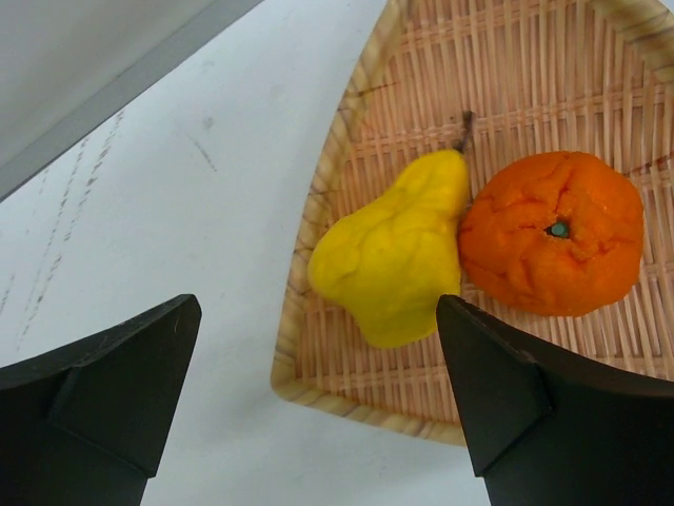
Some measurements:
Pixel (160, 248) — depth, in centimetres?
That's 26.7 centimetres.

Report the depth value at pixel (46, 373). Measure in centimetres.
Roughly 7.8 centimetres from the viewpoint.

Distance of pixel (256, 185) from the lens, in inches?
Depth: 9.6 inches.

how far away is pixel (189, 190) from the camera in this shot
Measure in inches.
Depth: 10.2 inches.

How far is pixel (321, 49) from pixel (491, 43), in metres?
About 0.096 metres.

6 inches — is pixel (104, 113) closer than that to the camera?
No.

